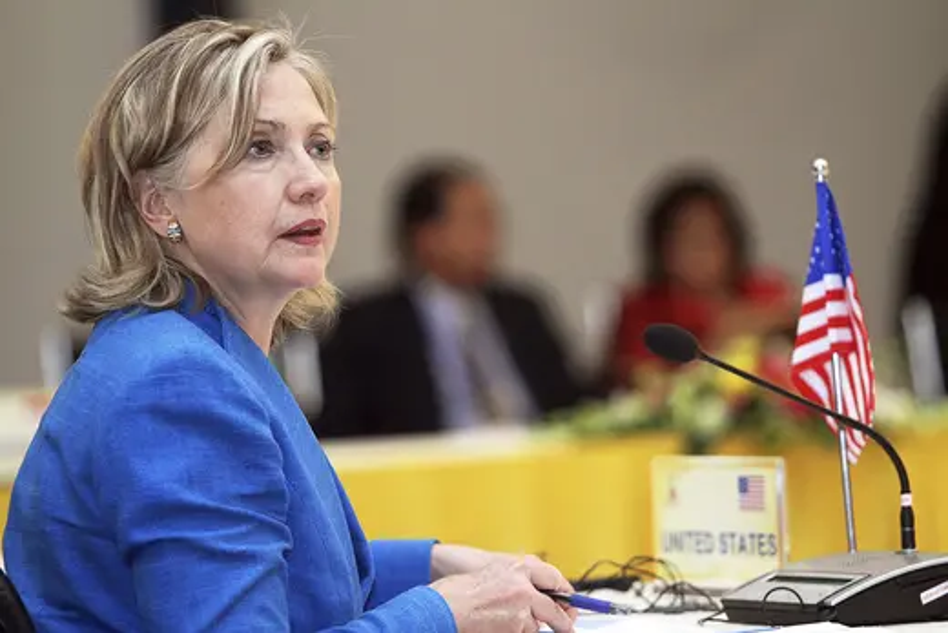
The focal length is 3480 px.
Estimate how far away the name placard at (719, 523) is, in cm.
535.9
